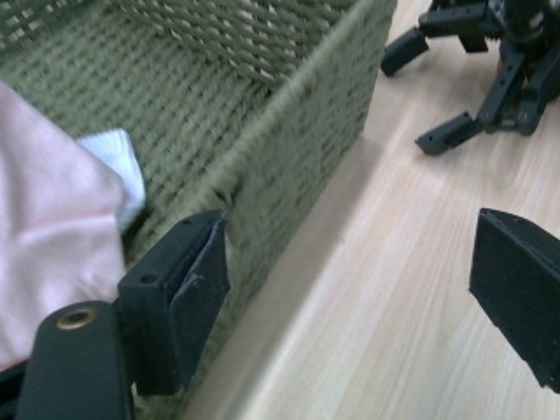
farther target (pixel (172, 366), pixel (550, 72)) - Pixel (550, 72).
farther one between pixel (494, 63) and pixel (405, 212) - Pixel (494, 63).
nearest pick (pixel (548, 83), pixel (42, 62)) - Pixel (548, 83).
